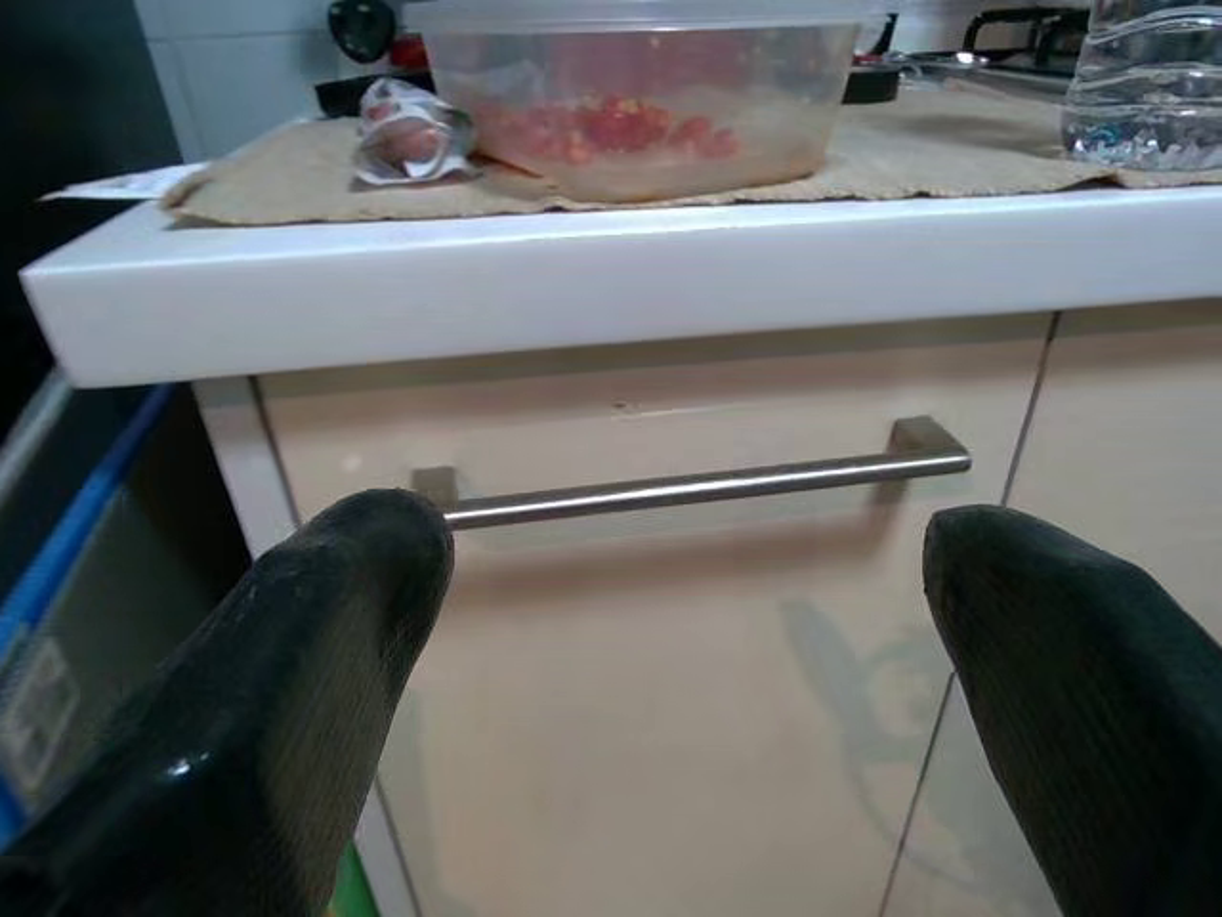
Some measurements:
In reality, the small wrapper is 0.04 m wide.
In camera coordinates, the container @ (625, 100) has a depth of 0.23 m.
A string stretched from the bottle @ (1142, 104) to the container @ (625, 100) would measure 0.19 m.
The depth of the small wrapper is 0.27 m.
